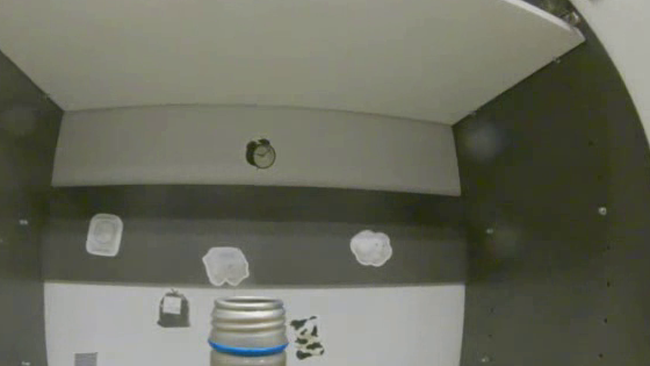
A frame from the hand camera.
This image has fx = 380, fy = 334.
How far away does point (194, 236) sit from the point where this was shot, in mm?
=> 348 mm
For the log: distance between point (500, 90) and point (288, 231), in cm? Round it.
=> 30 cm
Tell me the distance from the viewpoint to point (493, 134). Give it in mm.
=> 390 mm
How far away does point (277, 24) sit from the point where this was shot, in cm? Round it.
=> 28 cm
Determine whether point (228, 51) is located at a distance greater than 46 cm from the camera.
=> no
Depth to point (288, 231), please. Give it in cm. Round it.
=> 38 cm
